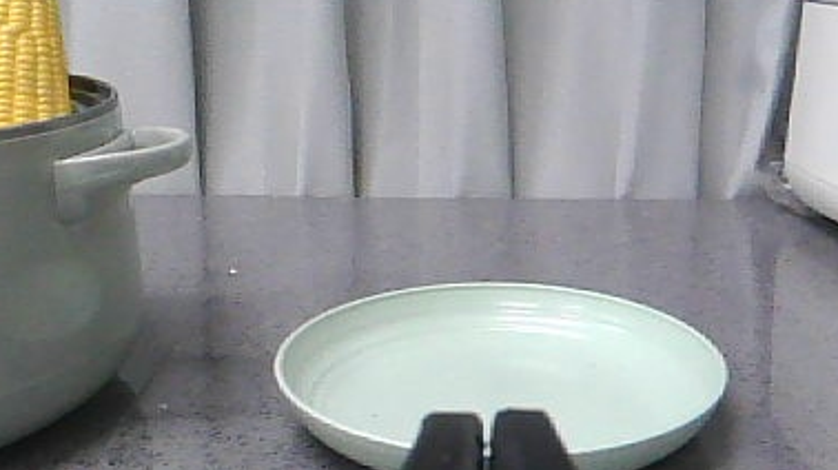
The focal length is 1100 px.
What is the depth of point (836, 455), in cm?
45.8
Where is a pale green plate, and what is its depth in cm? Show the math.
Position in the image: (619, 373)
Edge pixels: (275, 372), (723, 387)
Span in the image = sqrt((723 - 275)^2 + (387 - 372)^2) = 448 px
Real span ≈ 19.0 cm
Depth = focal length * real span / span in the image = 1100 * 19.0 / 448 = 46.7 cm
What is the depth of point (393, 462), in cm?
40.7
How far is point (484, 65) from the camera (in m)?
0.858
